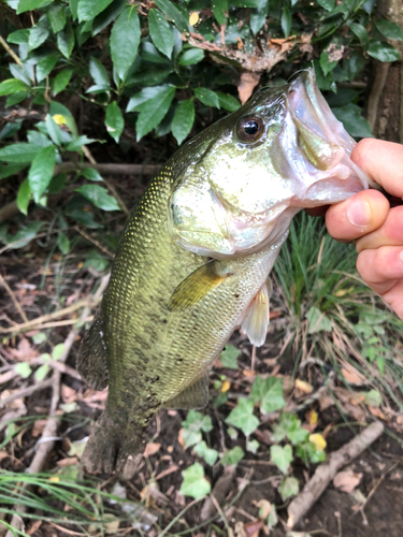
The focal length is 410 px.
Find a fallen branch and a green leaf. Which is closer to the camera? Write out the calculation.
Fallen branch: at (331, 472), depth ≈ 57.1 cm
Green leaf: at (125, 41), depth ≈ 47.1 cm
Comparison: 47.1 < 57.1
Answer: green leaf
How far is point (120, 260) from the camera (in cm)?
41.2
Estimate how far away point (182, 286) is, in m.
0.372
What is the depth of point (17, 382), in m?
0.721
